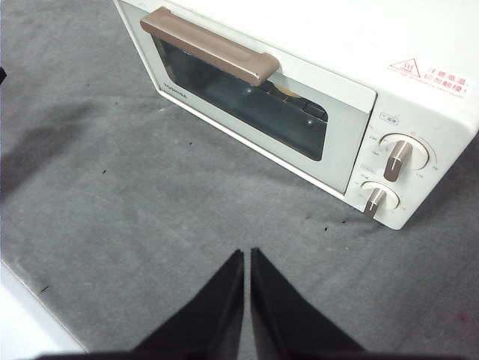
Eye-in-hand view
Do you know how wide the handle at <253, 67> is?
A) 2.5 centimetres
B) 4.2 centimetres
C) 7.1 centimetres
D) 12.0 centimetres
A
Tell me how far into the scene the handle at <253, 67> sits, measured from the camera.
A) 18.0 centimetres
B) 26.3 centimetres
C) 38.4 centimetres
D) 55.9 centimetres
B
